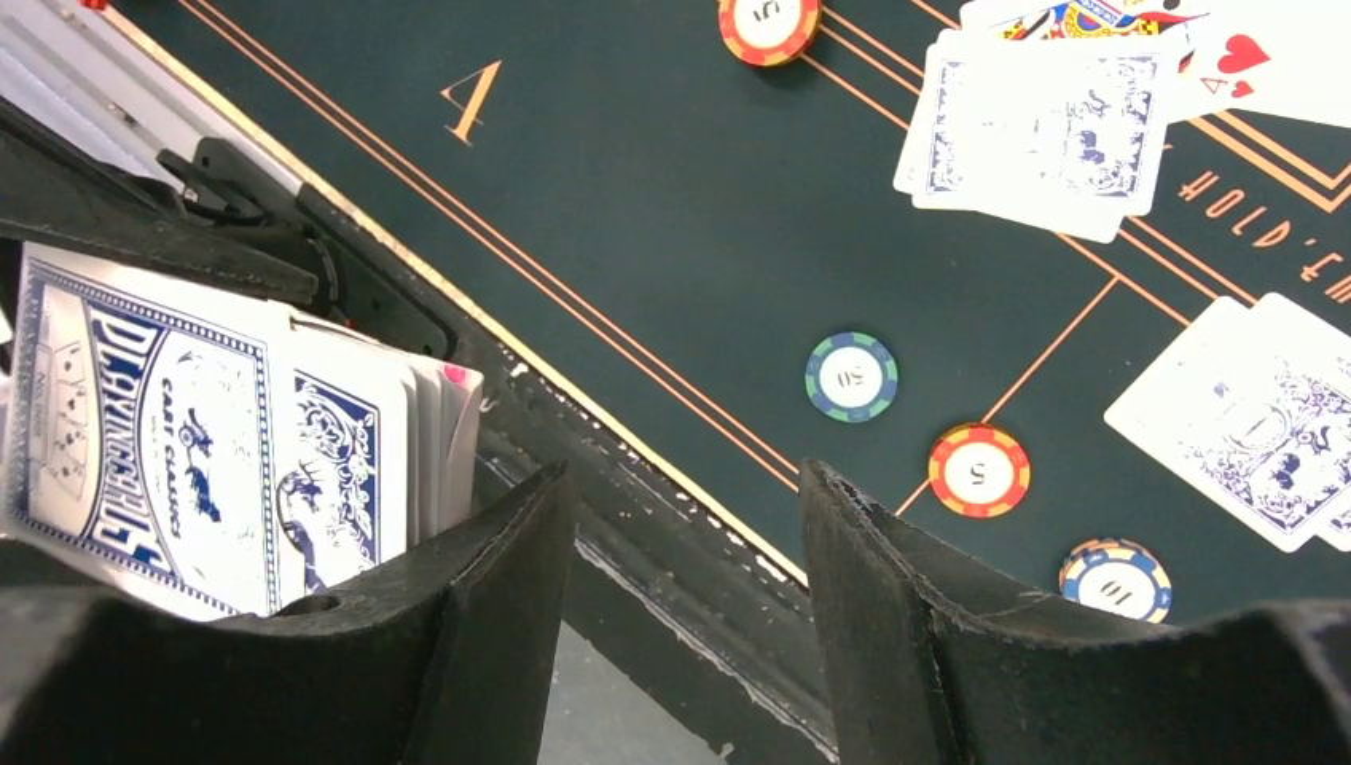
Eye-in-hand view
**Suppose I mirror this picture across its horizontal axis. Would the orange chip at pixel (978, 472) then appear on the left or right?**
right

**Should a rope on the blue-yellow chip at pixel (1116, 577) be pulled rightwards to centre it in the frame?**
no

**If a plate must go to the left of both the teal chip at pixel (851, 376) and the blue-yellow chip at pixel (1116, 577) in the image, which one must it go beside, the blue-yellow chip at pixel (1116, 577) or the teal chip at pixel (851, 376)?**
the teal chip

**Is the box at pixel (145, 431)'s pixel x-coordinate less than half the image width?**
yes

